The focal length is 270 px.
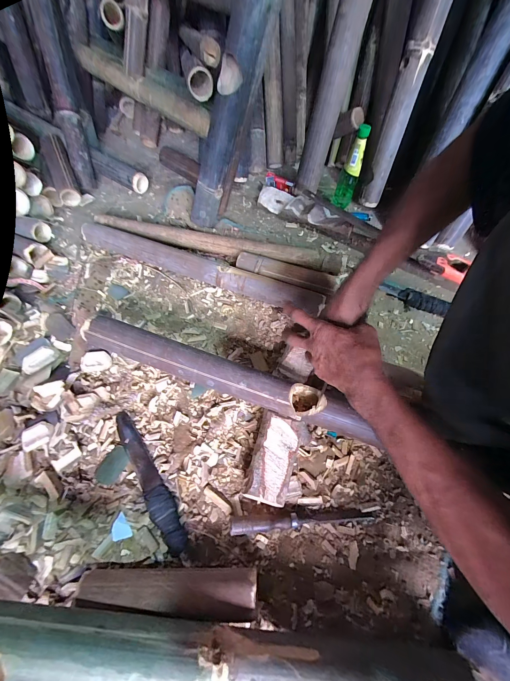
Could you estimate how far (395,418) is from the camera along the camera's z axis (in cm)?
28.4

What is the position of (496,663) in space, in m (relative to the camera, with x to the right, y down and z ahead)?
(0.325, 0.433, 0.357)

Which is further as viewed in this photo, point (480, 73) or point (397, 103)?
point (397, 103)

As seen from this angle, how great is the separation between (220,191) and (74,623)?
842mm

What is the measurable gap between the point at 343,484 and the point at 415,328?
1.296 ft

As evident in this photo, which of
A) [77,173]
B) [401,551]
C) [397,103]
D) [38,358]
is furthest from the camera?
[77,173]

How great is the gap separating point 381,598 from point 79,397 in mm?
606

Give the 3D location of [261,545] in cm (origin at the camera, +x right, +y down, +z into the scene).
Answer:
(1.1, 33.1, 43.0)

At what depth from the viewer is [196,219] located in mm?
753

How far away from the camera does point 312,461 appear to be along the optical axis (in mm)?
489

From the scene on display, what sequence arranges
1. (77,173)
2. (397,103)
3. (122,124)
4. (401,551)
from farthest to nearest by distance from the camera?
(122,124) → (77,173) → (397,103) → (401,551)

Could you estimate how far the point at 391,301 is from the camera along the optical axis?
66.7cm

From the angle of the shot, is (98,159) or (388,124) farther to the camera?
(98,159)

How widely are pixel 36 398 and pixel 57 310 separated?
214 millimetres

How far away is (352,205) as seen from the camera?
844 millimetres

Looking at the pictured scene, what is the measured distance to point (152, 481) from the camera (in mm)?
456

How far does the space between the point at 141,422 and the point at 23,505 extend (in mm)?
216

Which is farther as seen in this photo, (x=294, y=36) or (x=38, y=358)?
(x=294, y=36)

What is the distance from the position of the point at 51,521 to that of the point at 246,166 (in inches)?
39.31

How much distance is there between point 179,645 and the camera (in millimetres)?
307

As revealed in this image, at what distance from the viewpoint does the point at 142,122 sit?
897 mm

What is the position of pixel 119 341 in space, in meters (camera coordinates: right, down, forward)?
(-0.244, 0.001, 0.478)

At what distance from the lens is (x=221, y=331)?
0.62 m
